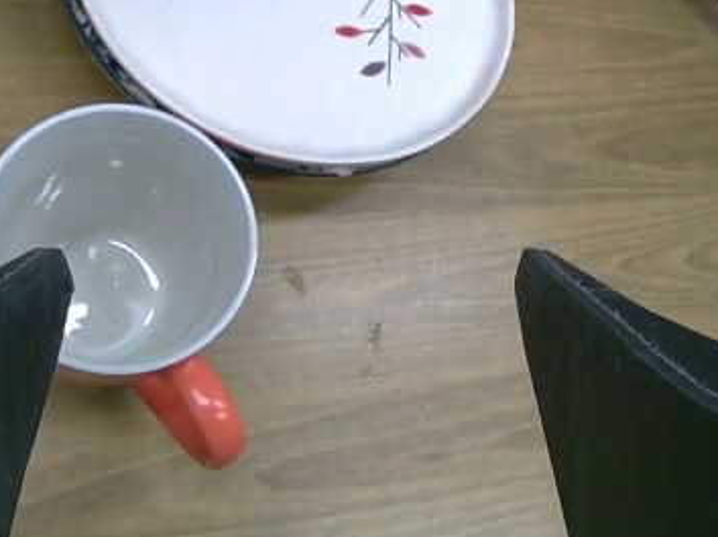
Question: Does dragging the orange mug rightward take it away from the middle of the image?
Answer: No

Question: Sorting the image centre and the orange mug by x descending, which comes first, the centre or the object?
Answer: The centre

